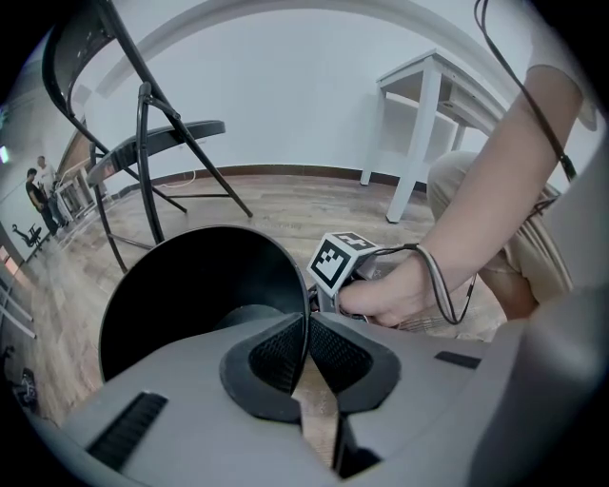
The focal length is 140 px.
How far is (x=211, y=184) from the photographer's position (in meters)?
0.998

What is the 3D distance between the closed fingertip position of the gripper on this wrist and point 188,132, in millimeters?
437

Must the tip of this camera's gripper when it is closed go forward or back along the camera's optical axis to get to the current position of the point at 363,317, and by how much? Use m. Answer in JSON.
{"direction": "forward", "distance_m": 0.063}

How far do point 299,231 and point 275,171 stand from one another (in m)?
0.797

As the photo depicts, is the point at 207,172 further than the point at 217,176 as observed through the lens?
Yes

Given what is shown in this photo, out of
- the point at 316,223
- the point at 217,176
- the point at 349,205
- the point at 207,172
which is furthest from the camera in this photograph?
the point at 207,172

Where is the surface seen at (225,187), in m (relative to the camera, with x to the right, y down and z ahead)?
(-0.270, -0.191, 0.434)

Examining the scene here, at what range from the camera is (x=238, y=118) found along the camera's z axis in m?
0.821

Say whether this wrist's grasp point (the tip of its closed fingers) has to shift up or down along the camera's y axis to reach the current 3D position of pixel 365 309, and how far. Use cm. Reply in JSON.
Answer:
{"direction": "down", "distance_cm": 2.9}

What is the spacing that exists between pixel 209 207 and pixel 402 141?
4.665 feet

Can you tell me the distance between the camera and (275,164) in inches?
42.13

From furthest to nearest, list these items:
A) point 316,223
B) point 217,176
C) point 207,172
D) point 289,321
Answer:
point 207,172, point 316,223, point 217,176, point 289,321

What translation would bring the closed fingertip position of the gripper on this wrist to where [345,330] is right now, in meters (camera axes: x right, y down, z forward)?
(0.016, -0.001, -0.033)

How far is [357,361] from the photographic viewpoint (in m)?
0.060

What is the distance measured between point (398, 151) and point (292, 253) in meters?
1.160

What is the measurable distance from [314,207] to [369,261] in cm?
55.3

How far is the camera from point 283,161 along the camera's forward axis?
1.054 meters

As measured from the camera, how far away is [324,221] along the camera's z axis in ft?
2.086

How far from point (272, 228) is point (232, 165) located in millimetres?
931

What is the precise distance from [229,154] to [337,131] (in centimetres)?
88.2

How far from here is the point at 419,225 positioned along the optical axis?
0.656 metres

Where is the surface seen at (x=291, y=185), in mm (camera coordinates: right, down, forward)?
(-94, -396, 935)

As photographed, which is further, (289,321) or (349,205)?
(349,205)

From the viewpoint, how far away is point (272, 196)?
81.1 cm

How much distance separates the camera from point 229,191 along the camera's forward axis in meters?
0.456

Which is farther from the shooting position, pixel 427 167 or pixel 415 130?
pixel 427 167

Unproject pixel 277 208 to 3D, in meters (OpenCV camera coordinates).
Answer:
(-0.142, -0.178, 0.706)
